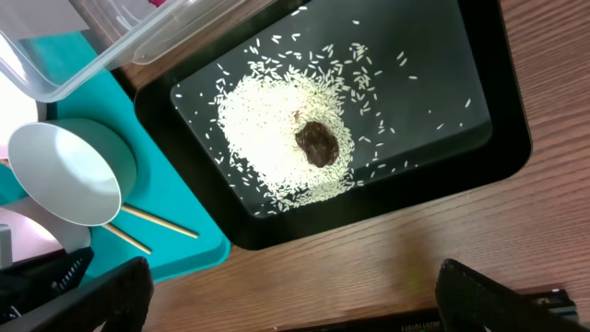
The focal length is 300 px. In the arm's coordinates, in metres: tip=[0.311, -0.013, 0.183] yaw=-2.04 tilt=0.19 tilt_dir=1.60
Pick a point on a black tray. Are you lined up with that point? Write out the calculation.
Black tray: pixel (474, 157)
Spot straight below the gripper: (330, 99)
Offset right in the picture ≈ 0.123 m
Offset up in the picture ≈ -0.040 m
Picture right, in the arm's axes = (cos(yaw), sin(yaw)) = (cos(-2.04), sin(-2.04)) = (-0.452, -0.892)
Picture up, in the arm's axes = (-sin(yaw), cos(yaw)) = (0.892, -0.452)
Move = offset right × picture right + offset up × picture up = 0.123 × (-0.452, -0.892) + (-0.040) × (0.892, -0.452) = (-0.091, -0.092) m
New position = tip + move = (0.311, -0.013) + (-0.091, -0.092) = (0.220, -0.105) m
Distance to move = √((-0.091)² + (-0.092)²) = 0.129 m
Lined up (within 0.02 m)? 0.129 ≥ 0.02, so no
